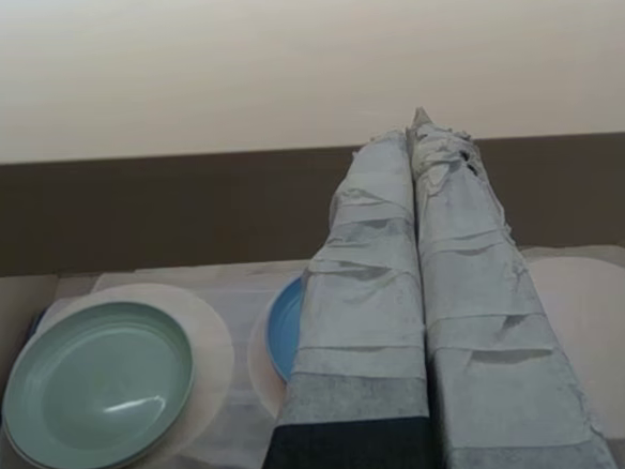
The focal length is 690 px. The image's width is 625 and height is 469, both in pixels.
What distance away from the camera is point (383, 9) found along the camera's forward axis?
479 millimetres

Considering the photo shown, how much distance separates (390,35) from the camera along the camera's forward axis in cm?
45.1

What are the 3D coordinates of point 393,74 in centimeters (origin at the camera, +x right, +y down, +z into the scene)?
(5.0, -9.9, 41.7)

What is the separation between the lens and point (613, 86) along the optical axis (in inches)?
15.74

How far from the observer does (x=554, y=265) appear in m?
0.821

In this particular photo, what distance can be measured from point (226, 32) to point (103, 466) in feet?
1.447

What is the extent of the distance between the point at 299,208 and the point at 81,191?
0.119 metres

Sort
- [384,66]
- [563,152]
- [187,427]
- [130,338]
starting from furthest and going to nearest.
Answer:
[130,338] > [187,427] > [384,66] > [563,152]

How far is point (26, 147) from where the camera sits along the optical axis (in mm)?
380

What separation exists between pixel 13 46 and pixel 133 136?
0.475 ft

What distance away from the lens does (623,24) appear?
452mm

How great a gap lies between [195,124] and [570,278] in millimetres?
581

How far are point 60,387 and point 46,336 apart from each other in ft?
0.201

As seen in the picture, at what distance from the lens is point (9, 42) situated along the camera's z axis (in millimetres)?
465

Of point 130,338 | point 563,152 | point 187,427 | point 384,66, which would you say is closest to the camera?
point 563,152

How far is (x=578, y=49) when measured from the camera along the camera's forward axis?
1.408ft

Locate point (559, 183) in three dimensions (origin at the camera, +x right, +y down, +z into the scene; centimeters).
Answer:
(14.4, -3.0, 39.1)

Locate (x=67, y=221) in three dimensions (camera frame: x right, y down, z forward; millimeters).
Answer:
(-138, -8, 401)

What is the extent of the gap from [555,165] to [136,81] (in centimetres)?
25.5

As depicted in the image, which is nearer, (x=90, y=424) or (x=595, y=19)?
(x=595, y=19)

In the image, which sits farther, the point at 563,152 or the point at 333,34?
the point at 333,34

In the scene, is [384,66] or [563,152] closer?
[563,152]

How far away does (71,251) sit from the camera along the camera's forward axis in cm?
42.2
